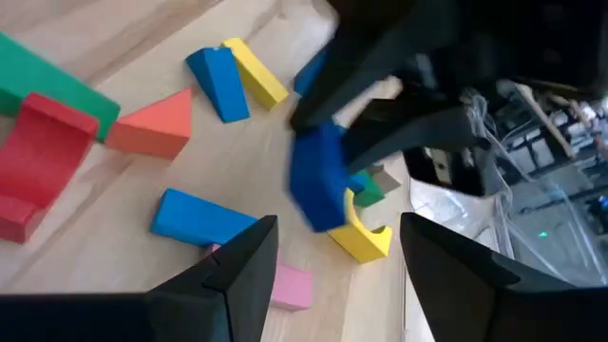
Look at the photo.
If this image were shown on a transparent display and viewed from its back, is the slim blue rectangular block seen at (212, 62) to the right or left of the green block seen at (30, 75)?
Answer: left
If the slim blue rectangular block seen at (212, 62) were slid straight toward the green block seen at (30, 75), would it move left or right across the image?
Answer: left
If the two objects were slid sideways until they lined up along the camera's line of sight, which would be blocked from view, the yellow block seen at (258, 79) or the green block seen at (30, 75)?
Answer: the yellow block
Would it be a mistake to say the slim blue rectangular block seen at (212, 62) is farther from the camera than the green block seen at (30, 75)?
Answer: no
